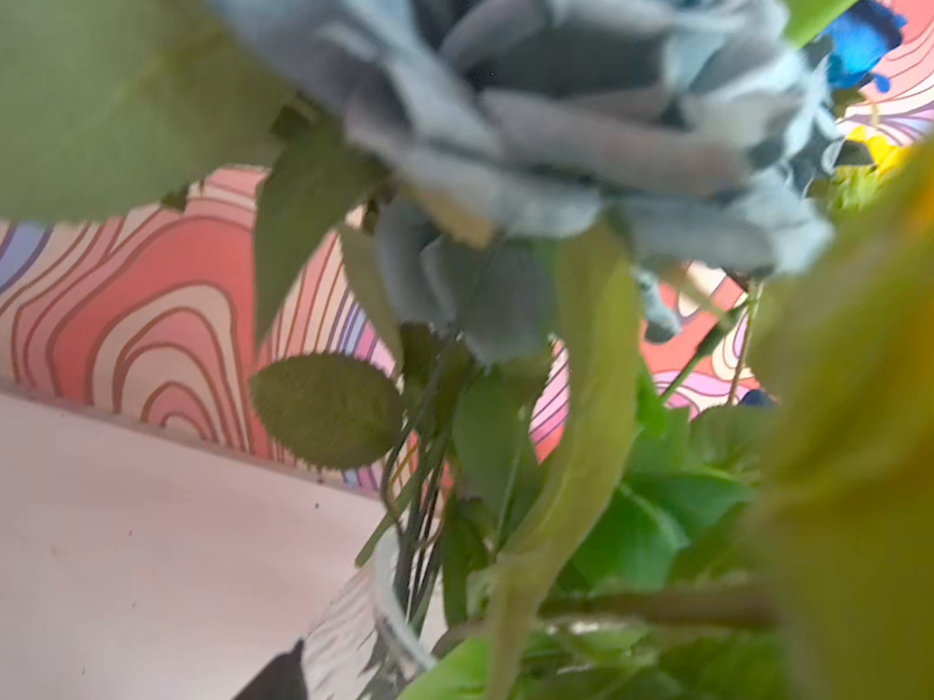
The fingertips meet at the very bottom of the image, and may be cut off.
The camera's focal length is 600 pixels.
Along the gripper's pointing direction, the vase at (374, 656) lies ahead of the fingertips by 55 mm.
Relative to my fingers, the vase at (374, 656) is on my left.
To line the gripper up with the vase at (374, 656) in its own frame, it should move 50 mm left and 65 mm down.
